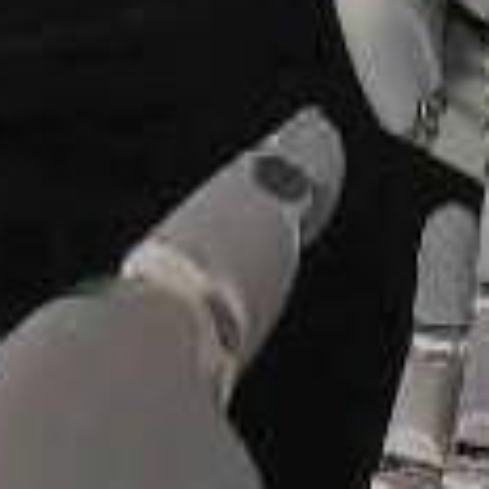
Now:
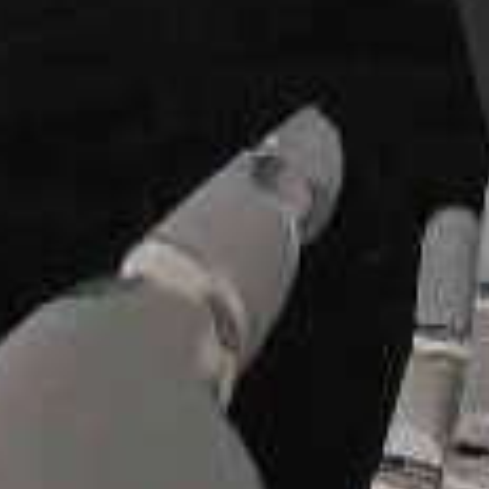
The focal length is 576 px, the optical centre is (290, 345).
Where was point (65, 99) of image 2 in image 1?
[99, 94]
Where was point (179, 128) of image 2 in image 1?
[210, 128]
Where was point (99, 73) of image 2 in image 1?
[132, 71]
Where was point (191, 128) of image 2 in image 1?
[223, 129]
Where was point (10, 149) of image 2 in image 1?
[44, 141]
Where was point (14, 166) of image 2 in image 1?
[48, 158]
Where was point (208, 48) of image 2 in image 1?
[240, 50]
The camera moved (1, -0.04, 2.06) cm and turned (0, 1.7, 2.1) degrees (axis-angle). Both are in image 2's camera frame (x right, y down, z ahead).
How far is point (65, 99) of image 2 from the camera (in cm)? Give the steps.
Same point in image 1: (99, 94)
Lens distortion: too large to triangulate
Depth ≈ 86.3 cm
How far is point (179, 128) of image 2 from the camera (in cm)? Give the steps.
Same point in image 1: (210, 128)
Lens distortion: too large to triangulate
Depth ≈ 83.0 cm
